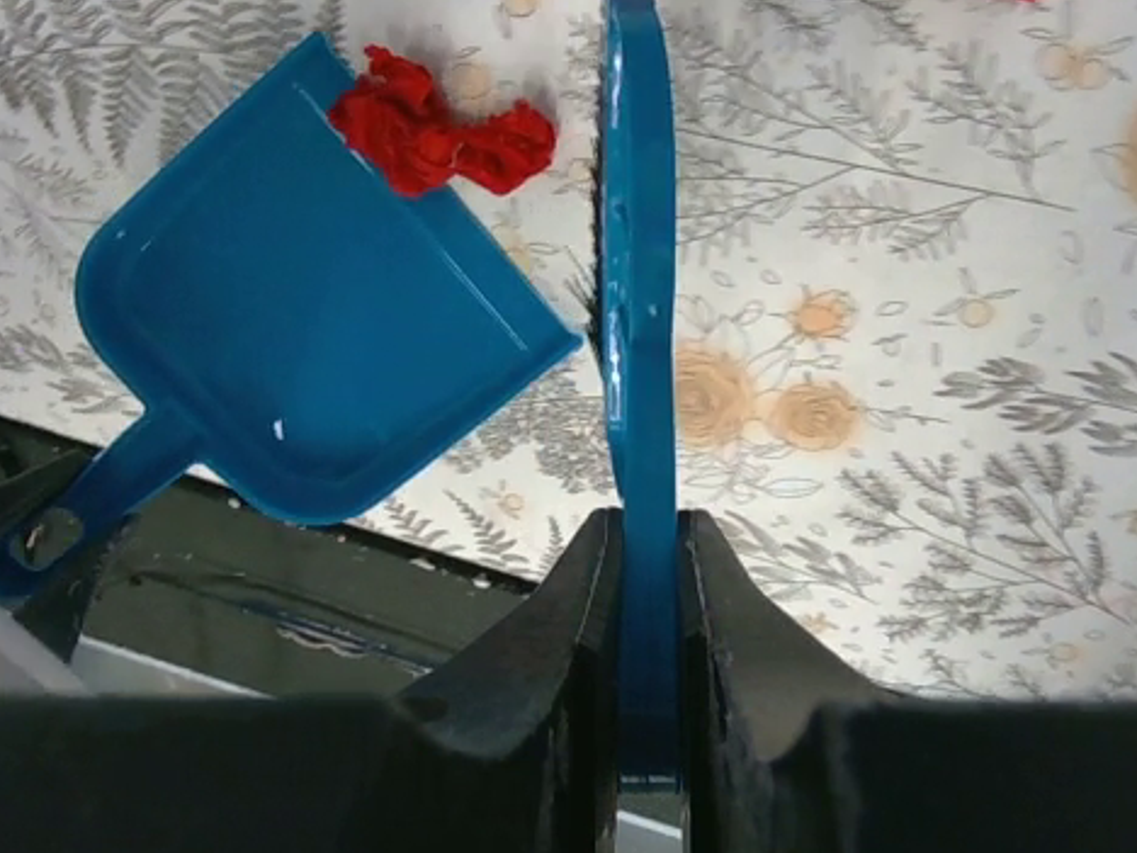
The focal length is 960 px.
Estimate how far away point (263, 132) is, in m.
0.288
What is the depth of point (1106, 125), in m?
0.262
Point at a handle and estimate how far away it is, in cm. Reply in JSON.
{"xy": [151, 455], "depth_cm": 28.6}
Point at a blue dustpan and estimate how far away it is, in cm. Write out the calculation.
Position in the image: (309, 326)
Endpoints: (93, 240), (329, 521)
Size in the image = √((329 − 93)² + (521 − 240)²) = 367 px
True size ≈ 10.6 cm
Distance from the camera = focal length × true size / size in the image = 960 × 10.6 / 367 = 27.7 cm
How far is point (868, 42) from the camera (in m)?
0.264
